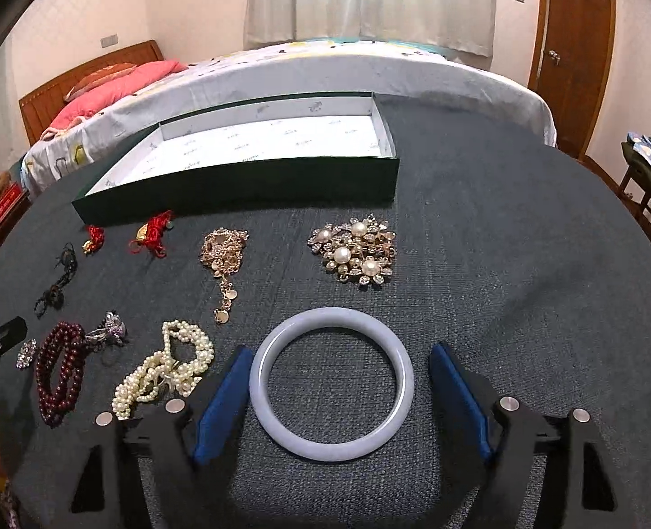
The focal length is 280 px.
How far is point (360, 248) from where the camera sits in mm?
151

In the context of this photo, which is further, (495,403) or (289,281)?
(289,281)

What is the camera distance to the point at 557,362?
0.326 ft

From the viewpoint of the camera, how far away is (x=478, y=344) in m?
0.12

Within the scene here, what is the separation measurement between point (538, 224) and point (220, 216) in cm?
25.3

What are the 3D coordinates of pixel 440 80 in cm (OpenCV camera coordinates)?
(22.2, -37.1, 42.7)

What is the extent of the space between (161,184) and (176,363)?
0.490 ft

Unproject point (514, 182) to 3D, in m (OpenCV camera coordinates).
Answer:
(0.186, -0.084, 0.219)

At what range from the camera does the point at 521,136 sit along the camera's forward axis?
352 millimetres

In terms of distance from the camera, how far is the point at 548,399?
88mm

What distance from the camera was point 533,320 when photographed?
119 mm

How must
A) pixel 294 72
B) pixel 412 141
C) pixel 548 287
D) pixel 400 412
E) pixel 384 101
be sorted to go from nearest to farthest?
1. pixel 400 412
2. pixel 548 287
3. pixel 412 141
4. pixel 384 101
5. pixel 294 72

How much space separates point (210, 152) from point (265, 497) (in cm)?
32.4

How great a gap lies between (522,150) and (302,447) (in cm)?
41.9

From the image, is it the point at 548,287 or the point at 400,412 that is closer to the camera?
the point at 400,412

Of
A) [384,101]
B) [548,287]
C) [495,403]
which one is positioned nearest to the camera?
[495,403]

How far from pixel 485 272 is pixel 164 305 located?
0.633 ft

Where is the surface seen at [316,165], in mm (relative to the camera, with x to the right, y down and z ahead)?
(-6, -68, 181)

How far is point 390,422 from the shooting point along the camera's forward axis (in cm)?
9.2

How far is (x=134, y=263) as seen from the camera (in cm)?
17.1

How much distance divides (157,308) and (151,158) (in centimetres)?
28.3

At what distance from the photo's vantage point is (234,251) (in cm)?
16.3
